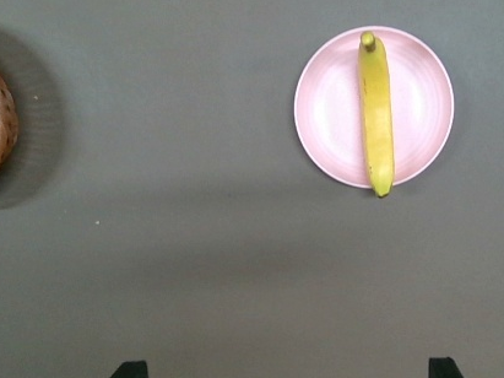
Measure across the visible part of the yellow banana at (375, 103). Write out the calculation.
Physical size ≈ 19.6 cm
Opposite edges: (370, 32), (382, 197)
Size in pixels = √((382 − 370)² + (197 − 32)²) = 165 px
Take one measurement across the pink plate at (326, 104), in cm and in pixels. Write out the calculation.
Physical size ≈ 19.4 cm
Opposite edges: (294, 116), (451, 96)
Size in pixels = √((451 − 294)² + (116 − 96)²) = 158 px
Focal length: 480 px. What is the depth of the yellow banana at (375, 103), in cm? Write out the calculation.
Depth = focal length × physical size / size in pixels = 480 × 19.6 / 165 = 57.0 cm
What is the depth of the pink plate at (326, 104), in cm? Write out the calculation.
Depth = focal length × physical size / size in pixels = 480 × 19.4 / 158 = 58.9 cm
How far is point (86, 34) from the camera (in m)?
0.609
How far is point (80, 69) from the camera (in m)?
0.617
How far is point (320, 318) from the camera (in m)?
0.660
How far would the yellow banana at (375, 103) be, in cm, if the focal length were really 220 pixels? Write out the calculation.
Depth = focal length × physical size / size in pixels = 220 × 19.6 / 165 = 26.1 cm
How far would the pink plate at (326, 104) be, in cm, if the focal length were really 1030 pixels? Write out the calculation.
Depth = focal length × physical size / size in pixels = 1030 × 19.4 / 158 = 126.5 cm
